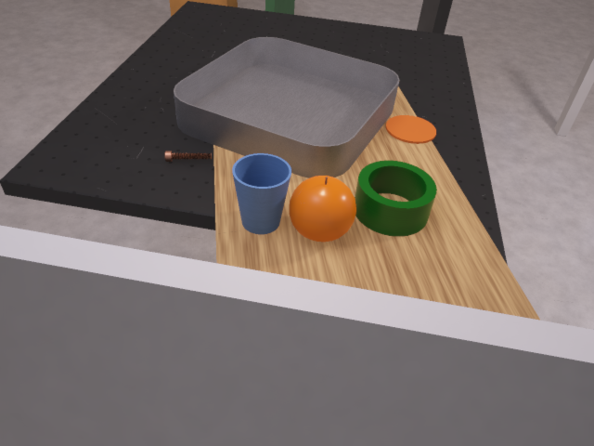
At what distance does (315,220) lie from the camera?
0.58m

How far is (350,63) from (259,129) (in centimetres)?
30.4

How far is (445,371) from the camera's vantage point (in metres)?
0.25

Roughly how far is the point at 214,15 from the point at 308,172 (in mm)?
663

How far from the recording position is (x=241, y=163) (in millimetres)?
609

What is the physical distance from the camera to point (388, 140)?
0.81m

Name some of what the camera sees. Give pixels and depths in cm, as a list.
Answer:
- bin (288, 104): 87.7 cm
- cup (261, 200): 58.2 cm
- coaster (410, 129): 83.8 cm

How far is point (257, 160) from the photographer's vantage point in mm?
621

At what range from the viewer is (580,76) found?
1.99 metres

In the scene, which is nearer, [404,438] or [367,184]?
[404,438]

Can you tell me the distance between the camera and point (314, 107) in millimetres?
876

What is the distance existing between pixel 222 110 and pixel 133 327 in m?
0.63

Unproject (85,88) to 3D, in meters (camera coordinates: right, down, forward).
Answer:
(-0.922, -0.586, 2.171)

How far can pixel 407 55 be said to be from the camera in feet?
3.55

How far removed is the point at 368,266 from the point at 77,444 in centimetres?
35.5

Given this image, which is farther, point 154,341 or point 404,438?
point 404,438

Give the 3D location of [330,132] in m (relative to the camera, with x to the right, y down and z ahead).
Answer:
(0.056, -0.149, 0.817)

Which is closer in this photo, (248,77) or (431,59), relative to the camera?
(248,77)
